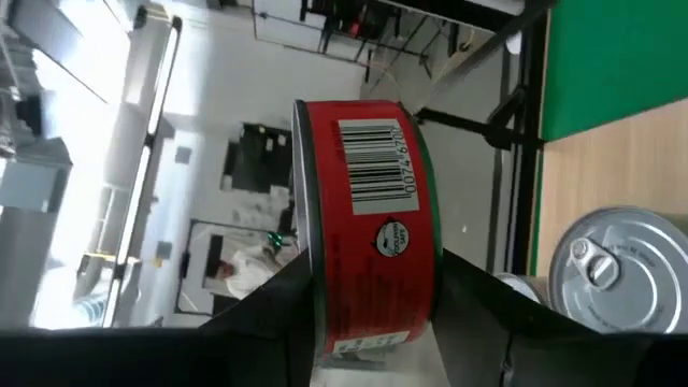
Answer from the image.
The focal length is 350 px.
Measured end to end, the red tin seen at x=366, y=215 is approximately 69mm.
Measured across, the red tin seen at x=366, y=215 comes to 32mm.
